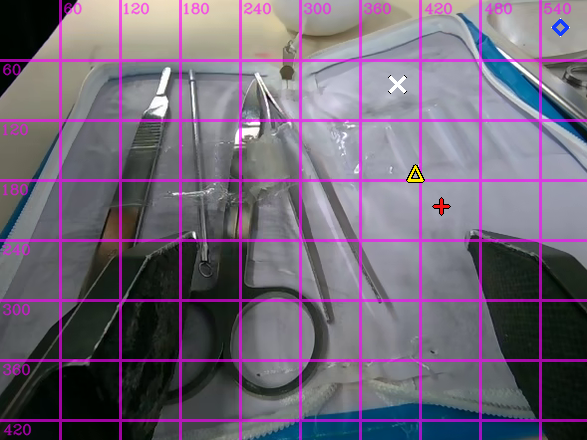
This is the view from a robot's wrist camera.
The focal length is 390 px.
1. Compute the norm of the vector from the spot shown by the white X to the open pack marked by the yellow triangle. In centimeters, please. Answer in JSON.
{"answer_cm": 5.1}
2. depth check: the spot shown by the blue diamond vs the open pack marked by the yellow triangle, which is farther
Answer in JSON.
{"answer": "spot shown by the blue diamond"}
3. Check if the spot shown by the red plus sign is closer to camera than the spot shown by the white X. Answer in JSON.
{"answer": true}
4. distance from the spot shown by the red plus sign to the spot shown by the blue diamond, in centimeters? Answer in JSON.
{"answer_cm": 15.7}
